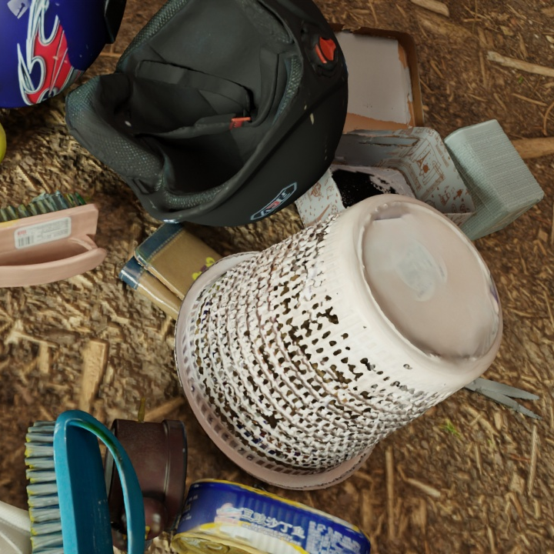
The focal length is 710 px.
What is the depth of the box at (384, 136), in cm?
80.2
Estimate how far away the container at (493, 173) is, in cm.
84.1
